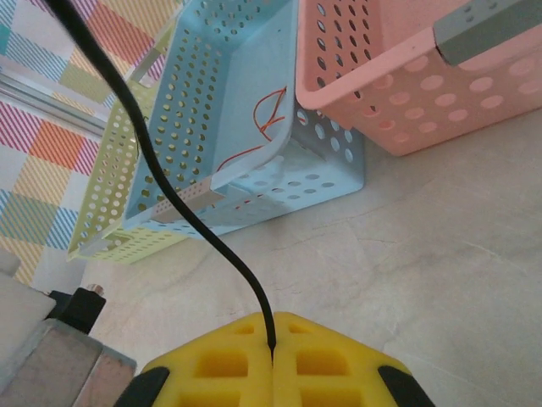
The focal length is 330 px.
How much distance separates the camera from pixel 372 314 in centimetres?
18.6

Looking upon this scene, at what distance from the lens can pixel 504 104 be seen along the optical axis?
6.05 inches

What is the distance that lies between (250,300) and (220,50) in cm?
33.3

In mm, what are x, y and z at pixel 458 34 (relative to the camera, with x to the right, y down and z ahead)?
(63, -56, 108)

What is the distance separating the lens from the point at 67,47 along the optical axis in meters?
0.57

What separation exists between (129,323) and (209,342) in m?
0.41

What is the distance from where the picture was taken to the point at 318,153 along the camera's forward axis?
0.18 m

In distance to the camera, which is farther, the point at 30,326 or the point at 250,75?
the point at 250,75

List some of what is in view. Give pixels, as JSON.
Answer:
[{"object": "red wire", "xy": [264, 119]}, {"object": "black cable", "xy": [190, 217]}]

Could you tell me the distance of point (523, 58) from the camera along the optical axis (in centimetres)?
12.6

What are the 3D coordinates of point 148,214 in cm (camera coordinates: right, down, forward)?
(-9.1, 0.7, 25.6)

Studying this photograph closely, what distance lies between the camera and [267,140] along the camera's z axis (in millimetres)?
317

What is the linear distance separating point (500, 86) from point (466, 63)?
0.03m

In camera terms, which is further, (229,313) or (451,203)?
(229,313)

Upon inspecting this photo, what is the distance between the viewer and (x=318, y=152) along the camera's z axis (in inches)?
7.13

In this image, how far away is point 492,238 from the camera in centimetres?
15.5

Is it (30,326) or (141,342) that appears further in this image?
(141,342)

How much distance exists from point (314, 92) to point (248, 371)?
124 mm
